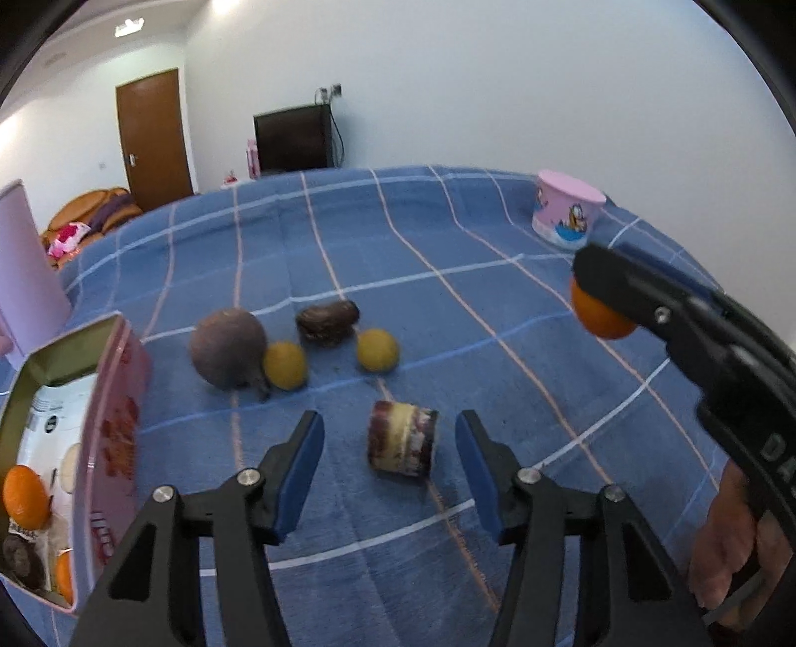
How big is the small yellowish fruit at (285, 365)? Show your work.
Physical size ≈ 2.8 cm
Edge pixels: (285, 341), (285, 389)
Size in pixels = 389 - 341 = 48 px
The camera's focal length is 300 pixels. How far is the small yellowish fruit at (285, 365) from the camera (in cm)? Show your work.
Depth = focal length * physical size / size in pixels = 300 * 2.8 / 48 = 17.5 cm
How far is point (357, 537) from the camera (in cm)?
11.1
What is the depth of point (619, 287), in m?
0.07
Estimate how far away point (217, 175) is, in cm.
259.4
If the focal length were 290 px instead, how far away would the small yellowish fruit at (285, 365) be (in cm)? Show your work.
Depth = focal length * physical size / size in pixels = 290 * 2.8 / 48 = 16.9 cm
